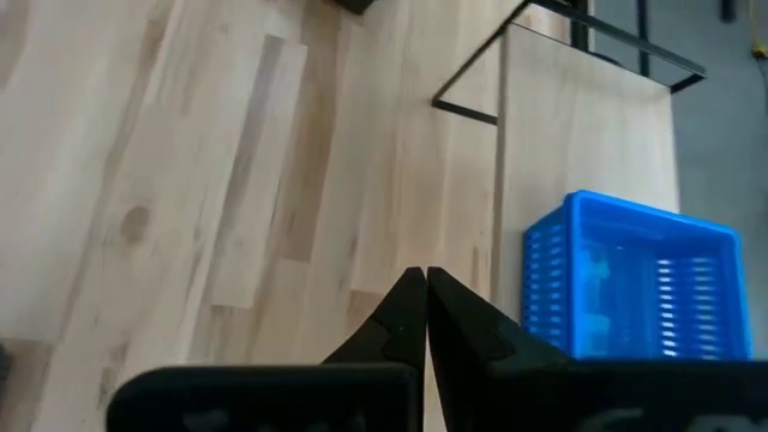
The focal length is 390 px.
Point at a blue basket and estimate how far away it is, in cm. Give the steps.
Position in the image: (633, 282)
Opposite edges: (523, 274), (741, 276)
Size in pixels = sqrt((741 - 523)^2 + (276 - 274)^2) = 218 px
True size ≈ 16.0 cm
Distance = focal length * true size / size in pixels = 390 * 16.0 / 218 = 28.6 cm
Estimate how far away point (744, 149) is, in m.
2.108
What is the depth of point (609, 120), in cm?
35.2
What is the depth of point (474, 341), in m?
0.066
